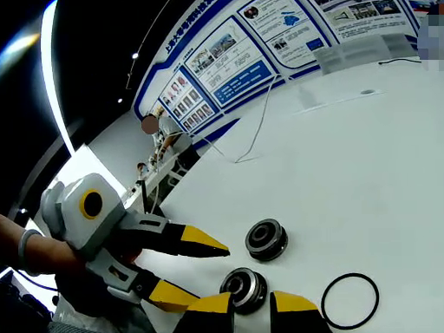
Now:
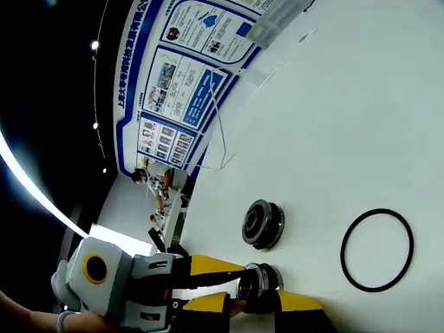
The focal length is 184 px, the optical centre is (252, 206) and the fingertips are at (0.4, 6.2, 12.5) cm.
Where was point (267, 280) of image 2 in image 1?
[257, 287]
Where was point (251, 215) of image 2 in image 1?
[261, 228]
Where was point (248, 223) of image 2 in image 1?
[256, 234]
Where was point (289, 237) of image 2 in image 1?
[284, 259]
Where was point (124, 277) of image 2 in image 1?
[113, 222]
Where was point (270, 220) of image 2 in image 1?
[277, 242]
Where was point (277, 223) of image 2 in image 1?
[281, 246]
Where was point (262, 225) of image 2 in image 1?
[269, 243]
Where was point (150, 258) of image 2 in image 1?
[143, 215]
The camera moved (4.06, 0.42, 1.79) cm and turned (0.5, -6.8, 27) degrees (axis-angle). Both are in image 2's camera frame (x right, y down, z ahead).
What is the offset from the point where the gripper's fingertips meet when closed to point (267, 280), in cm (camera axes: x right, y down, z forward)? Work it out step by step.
In image 1: (257, 287)
Lens distortion: small
Without the rotation = (257, 287) rotated by (-0.5, 6.8, -27) degrees = (316, 274)
Disparity in x = 316 - 267 = 49 px
Pixels from centre = 316 - 252 = 64 px
Depth = (focal length * move right - pixels from centre * move ahead) / disparity = (184 * 4.06 - 64 * 1.79) / 49 = (747.04 - 114.56) / 49 = 632.48 / 49 = 12.9 cm
Right of the camera ~ 1.1 cm
Down from the camera ~ 5.5 cm
Offset = (right, down, depth) - fingertips = (1.1, 5.5, 12.9) - (0.4, 6.2, 12.5) = (0.7, -0.7, 0.4) cm
Would the fingertips close on that exact spot? yes
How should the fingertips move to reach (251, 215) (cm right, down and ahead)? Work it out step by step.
In image 1: (261, 228)
Lens distortion: small
Without the rotation = (261, 228) rotated by (-0.5, 6.8, -27) degrees = (292, 218)
Disparity in x = 292 - 251 = 41 px
Pixels from centre = 292 - 252 = 40 px
Depth = (focal length * move right - pixels from centre * move ahead) / disparity = (184 * 4.06 - 40 * 1.79) / 41 = (747.04 - 71.6) / 41 = 675.44 / 41 = 16.5 cm
Right of the camera = (x - centre x) * depth / focal length = (251 - 252) * 16.5 / 184 = -0.1 cm
Down from the camera = (y - centre y) * depth / focal length = (215 - 206) * 16.5 / 184 = 0.8 cm
Offset = (right, down, depth) - fingertips = (-0.1, 0.8, 16.5) - (0.4, 6.2, 12.5) = (-0.5, -5.4, 4.0) cm
Would the fingertips close on that exact spot? no
